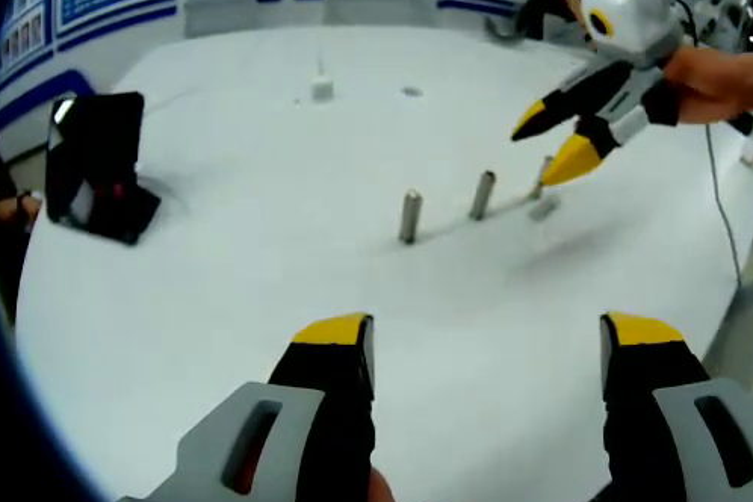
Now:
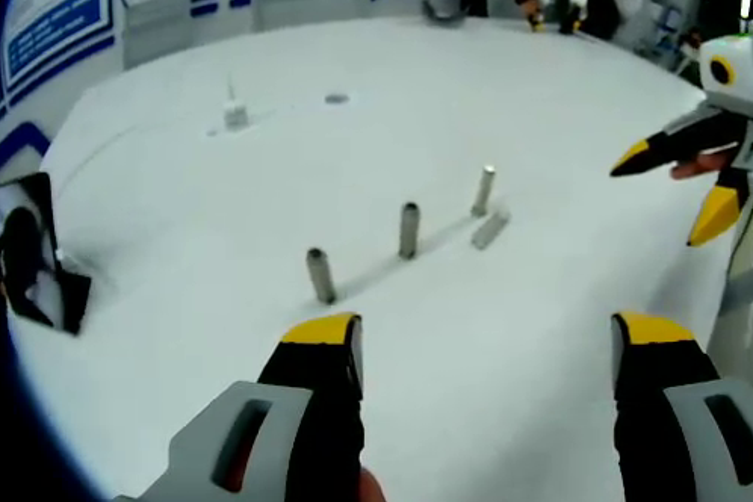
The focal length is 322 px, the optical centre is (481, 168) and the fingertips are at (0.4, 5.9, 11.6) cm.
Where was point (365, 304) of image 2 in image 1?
[431, 256]
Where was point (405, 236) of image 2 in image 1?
[478, 200]
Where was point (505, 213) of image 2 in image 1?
[556, 200]
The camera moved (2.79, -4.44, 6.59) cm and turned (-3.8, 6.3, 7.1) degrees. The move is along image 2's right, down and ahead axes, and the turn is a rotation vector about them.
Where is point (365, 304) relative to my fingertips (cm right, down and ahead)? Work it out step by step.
Match in image 1: (431, 256)
Lens distortion: too large to triangulate
Depth ≈ 22.2 cm
Right of the camera ≈ -9.0 cm
Down from the camera ≈ 10.6 cm
Offset = (right, down, depth) - fingertips = (-9.0, 10.6, 22.2) - (0.4, 5.9, 11.6) = (-9.4, 4.7, 10.6) cm
Is that point where the fingertips would close? no
